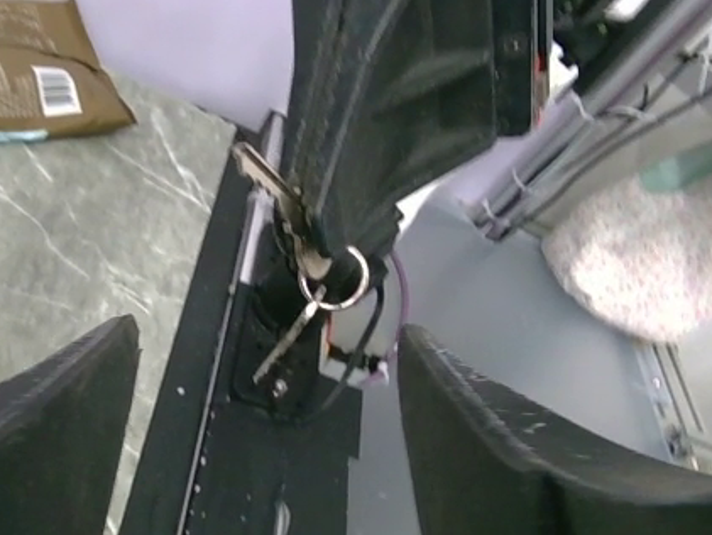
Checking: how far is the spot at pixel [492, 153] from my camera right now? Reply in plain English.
From where the picture was taken, the spot at pixel [492, 153] is about 80.1 centimetres away.
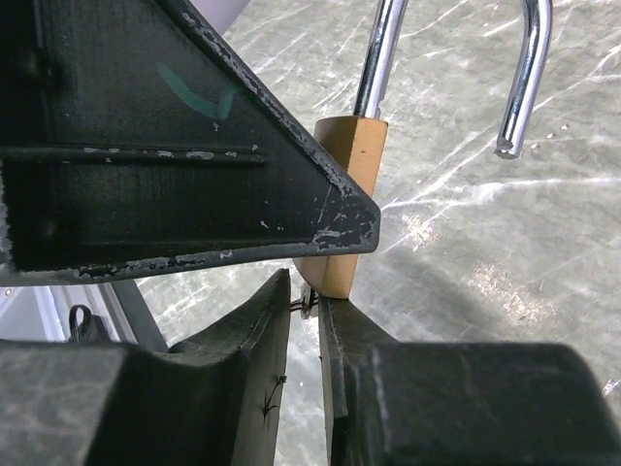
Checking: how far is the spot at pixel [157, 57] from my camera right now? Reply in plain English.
From where the picture was taken, the spot at pixel [157, 57] is about 7.6 centimetres away.
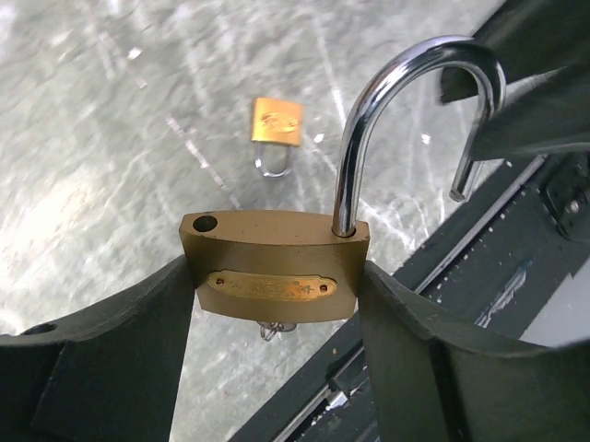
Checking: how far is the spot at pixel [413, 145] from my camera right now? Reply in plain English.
From where the picture was taken, the spot at pixel [413, 145] is about 32.1 centimetres away.
